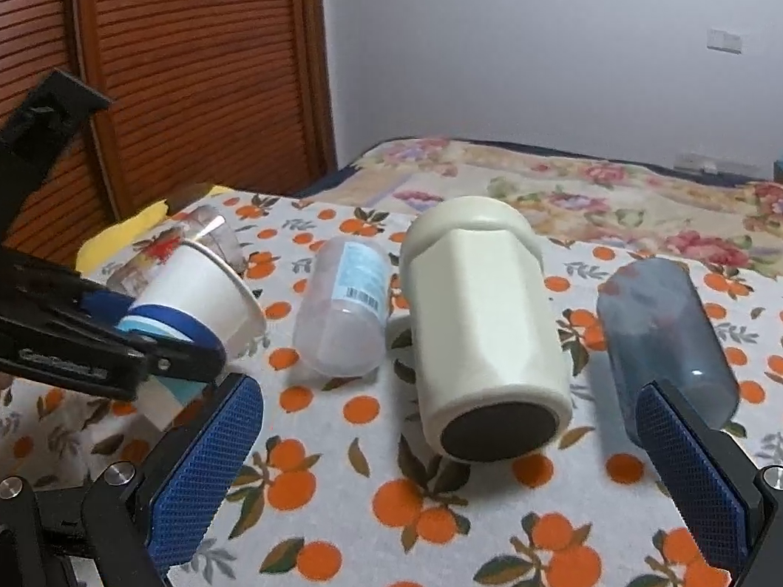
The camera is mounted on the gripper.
Seen from the camera, is the motion left or right when the hand shifts sideways from where the dark blue tumbler at pixel column 665, row 335 is to where the cream mug at pixel column 483, row 327 is?
(a) right (b) left
b
A list of the two items meant to run from left to right was accidentally written right to left. Which item heads that mistaken list, the dark blue tumbler at pixel column 665, row 335 or the cream mug at pixel column 483, row 327?
(a) the dark blue tumbler (b) the cream mug
a
